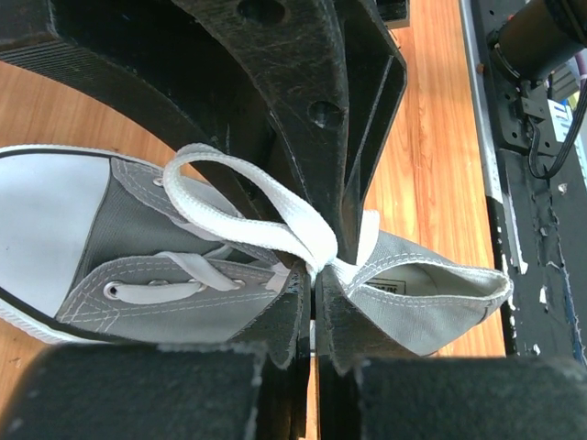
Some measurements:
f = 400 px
The range from the camera to the point at (235, 40) is 7 cm.
The range from the camera to the point at (351, 196) is 13 cm.
The range from the camera to the point at (50, 260) is 16 cm.
The range from the camera to the point at (436, 97) is 32 cm.
The range from the camera to the point at (123, 207) is 17 cm.
